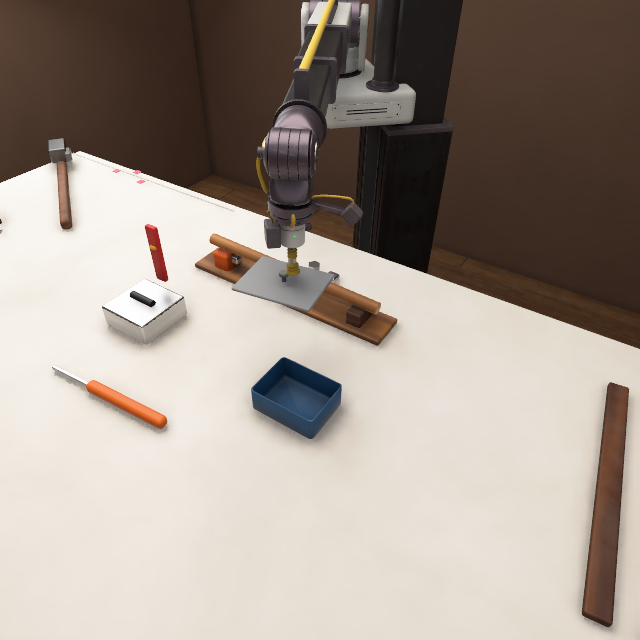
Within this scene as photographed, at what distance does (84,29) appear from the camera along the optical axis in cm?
230.7

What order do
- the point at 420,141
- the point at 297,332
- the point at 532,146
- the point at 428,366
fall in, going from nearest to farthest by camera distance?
the point at 428,366 → the point at 297,332 → the point at 420,141 → the point at 532,146

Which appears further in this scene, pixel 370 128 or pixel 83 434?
pixel 370 128

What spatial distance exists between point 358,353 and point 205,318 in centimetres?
33.8

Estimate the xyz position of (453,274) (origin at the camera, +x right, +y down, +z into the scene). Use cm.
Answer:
(65.5, -22.3, 255.1)

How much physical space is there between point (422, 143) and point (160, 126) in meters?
1.836

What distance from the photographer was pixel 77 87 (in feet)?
7.798

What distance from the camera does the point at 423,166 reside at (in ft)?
5.289

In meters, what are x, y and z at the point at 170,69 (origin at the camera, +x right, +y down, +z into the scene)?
(-0.798, -1.338, 2.776)

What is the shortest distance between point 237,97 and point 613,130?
1.904 metres

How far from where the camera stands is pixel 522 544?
746 millimetres

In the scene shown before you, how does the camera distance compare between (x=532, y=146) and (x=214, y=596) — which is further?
(x=532, y=146)

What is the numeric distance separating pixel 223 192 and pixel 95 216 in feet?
5.922

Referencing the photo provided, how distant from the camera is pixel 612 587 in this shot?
2.259 ft

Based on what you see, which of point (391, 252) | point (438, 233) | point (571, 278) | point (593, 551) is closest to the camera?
point (593, 551)

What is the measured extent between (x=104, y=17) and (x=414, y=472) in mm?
2500

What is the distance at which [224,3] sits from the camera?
8.623 ft

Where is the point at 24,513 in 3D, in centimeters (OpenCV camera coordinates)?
(-43.8, 28.7, 77.1)

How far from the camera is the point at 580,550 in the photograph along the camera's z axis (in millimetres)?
740

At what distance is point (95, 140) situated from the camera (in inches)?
100.50

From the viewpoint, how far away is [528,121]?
7.056ft

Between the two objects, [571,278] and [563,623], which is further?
[571,278]

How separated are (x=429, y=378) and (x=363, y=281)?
0.325 meters
